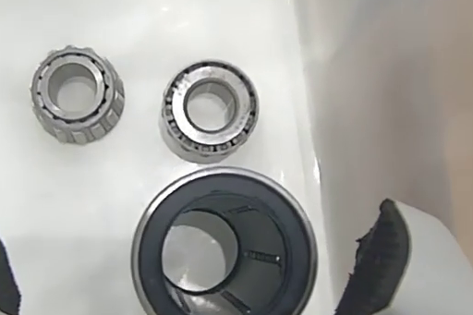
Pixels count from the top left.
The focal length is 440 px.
> how wide would u say the large cylindrical bearing at pixel [78, 94] is
[cm]
3.5 centimetres
> Give the depth of the large cylindrical bearing at pixel [78, 94] relative to the camera. [cm]
18.3 centimetres
